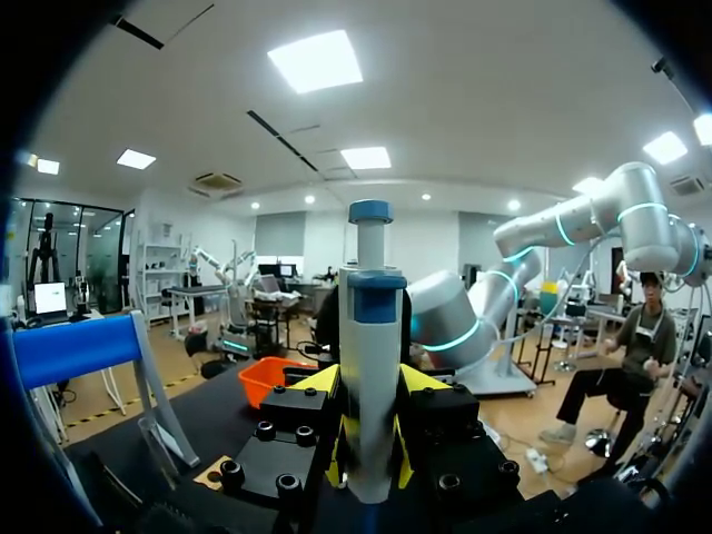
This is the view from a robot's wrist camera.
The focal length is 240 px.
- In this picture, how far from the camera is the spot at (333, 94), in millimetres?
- 1595mm
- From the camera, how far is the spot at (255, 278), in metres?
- 3.343m
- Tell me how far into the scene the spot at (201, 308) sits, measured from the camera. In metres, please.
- 4.264m
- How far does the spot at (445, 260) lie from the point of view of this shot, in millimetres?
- 5097mm
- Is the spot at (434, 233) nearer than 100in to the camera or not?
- No
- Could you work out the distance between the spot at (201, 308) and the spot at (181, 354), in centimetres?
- 252.4cm
